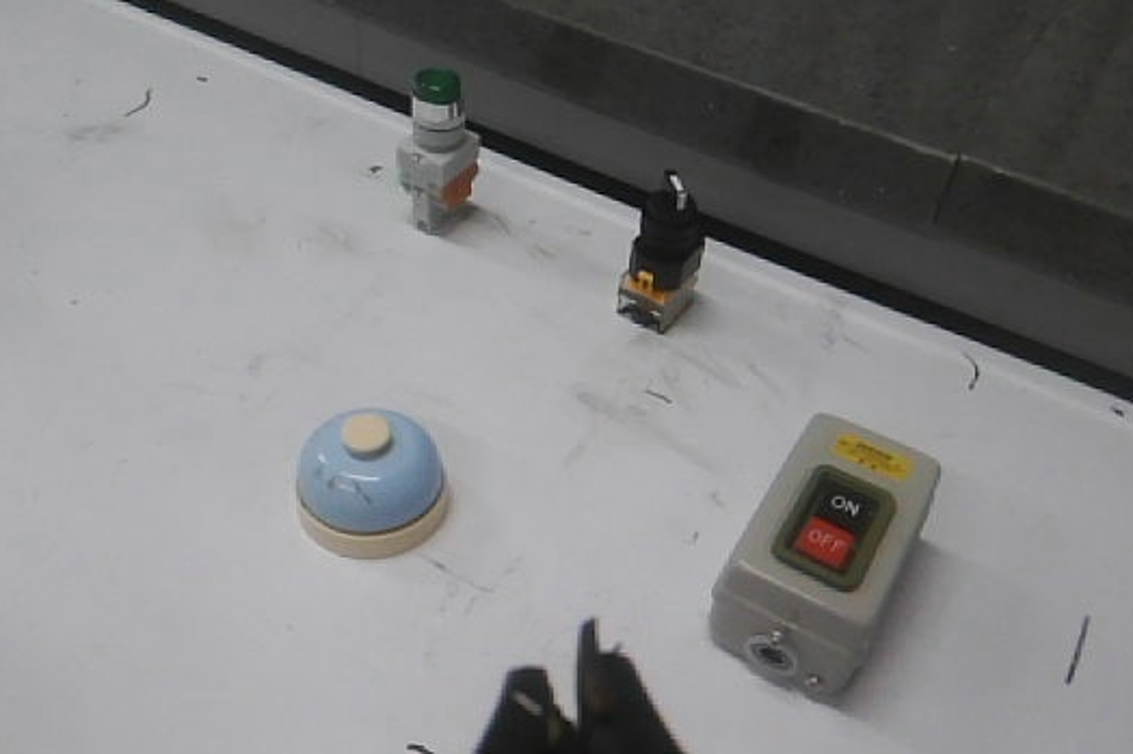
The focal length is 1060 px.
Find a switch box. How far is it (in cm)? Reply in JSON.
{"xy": [811, 571], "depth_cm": 37.5}
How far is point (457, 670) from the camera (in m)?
0.40
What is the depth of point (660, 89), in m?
0.55
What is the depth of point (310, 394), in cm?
49.2
